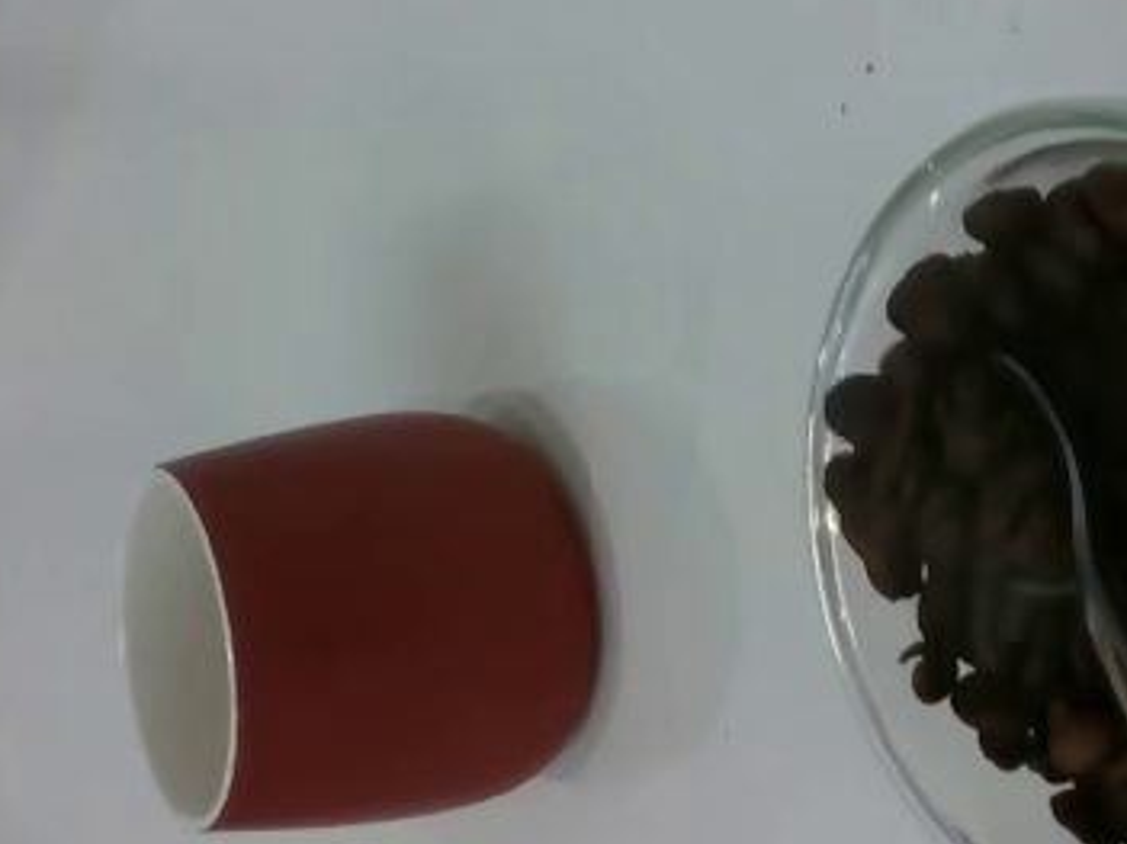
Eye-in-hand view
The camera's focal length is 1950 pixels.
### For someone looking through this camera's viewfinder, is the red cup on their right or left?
left

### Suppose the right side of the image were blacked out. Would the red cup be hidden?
no

